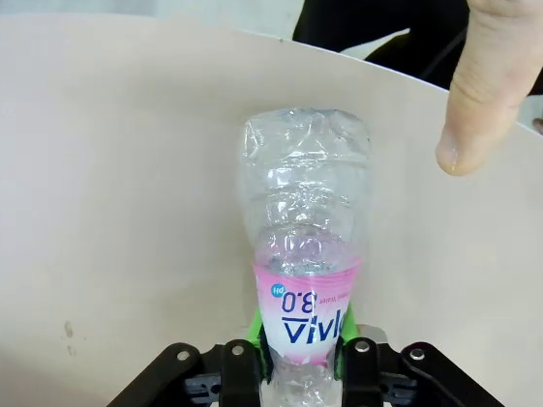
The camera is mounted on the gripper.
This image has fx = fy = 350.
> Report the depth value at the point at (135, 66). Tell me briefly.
The point at (135, 66) is at a depth of 15.3 centimeters.
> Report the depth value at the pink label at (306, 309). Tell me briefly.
The pink label at (306, 309) is at a depth of 10.8 centimeters.
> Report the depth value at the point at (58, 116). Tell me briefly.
The point at (58, 116) is at a depth of 15.2 centimeters.
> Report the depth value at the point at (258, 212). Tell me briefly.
The point at (258, 212) is at a depth of 11.7 centimeters.
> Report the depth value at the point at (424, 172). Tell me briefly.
The point at (424, 172) is at a depth of 17.2 centimeters.
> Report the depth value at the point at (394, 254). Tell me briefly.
The point at (394, 254) is at a depth of 17.5 centimeters.
